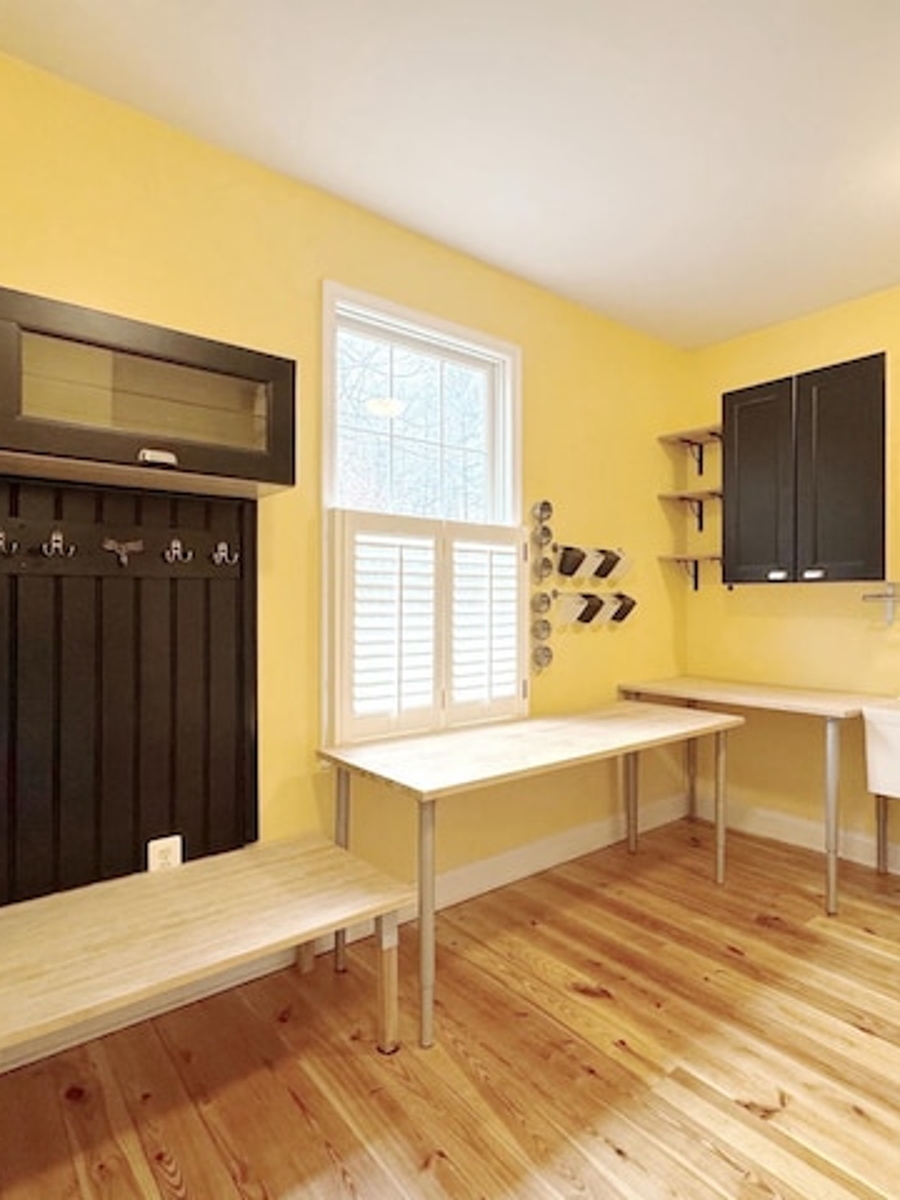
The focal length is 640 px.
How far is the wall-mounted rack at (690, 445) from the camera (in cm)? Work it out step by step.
Opposite edges: (658, 440), (721, 440)
Real size ≈ 35.4 cm
Apparent size = 721 - 658 = 63 px
Distance from the camera = focal length × real size / apparent size = 640 × 35.4 / 63 = 359.6 cm
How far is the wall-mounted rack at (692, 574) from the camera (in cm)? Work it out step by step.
Opposite edges: (659, 560), (720, 560)
Real size ≈ 35.2 cm
Apparent size = 720 - 659 = 61 px
Distance from the camera = focal length × real size / apparent size = 640 × 35.2 / 61 = 369.3 cm
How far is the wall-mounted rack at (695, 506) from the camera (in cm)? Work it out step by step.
Opposite edges: (658, 499), (721, 499)
Real size ≈ 35.6 cm
Apparent size = 721 - 658 = 63 px
Distance from the camera = focal length × real size / apparent size = 640 × 35.6 / 63 = 361.7 cm
